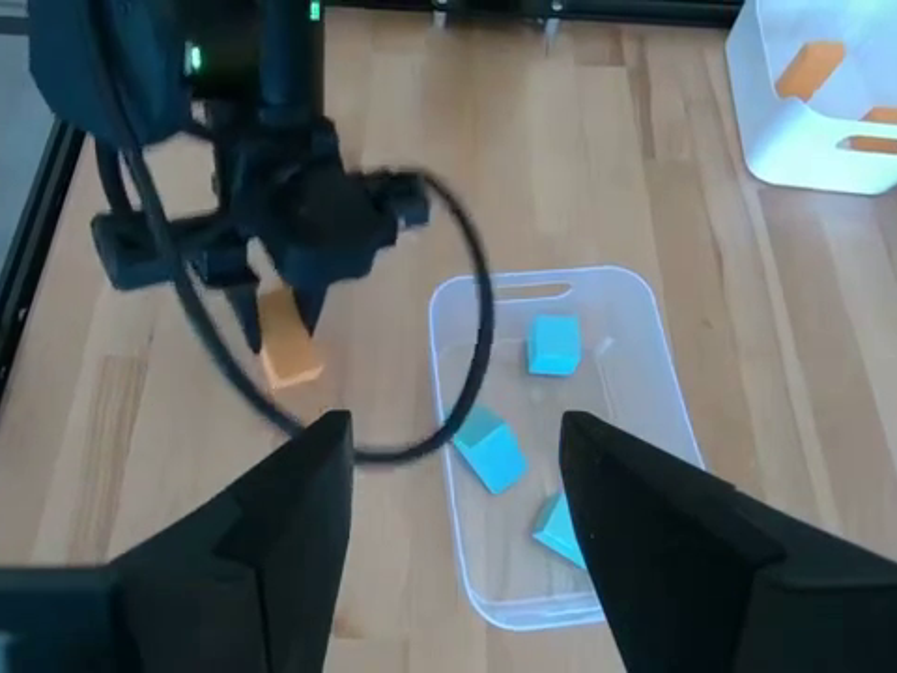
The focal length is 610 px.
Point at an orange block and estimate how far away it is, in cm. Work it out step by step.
Location: (292, 363)
Edge pixels: (269, 294), (298, 381)
Span in pixels = sqrt((298 - 269)^2 + (381 - 294)^2) = 92 px
Actual span ≈ 6.0 cm
Distance from the camera = focal length * actual span / span in pixels = 610 * 6.0 / 92 = 39.8 cm
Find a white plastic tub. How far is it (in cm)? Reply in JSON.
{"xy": [529, 589], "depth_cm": 37.4}
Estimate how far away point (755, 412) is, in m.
0.426
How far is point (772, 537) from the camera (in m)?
0.060
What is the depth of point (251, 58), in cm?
23.0
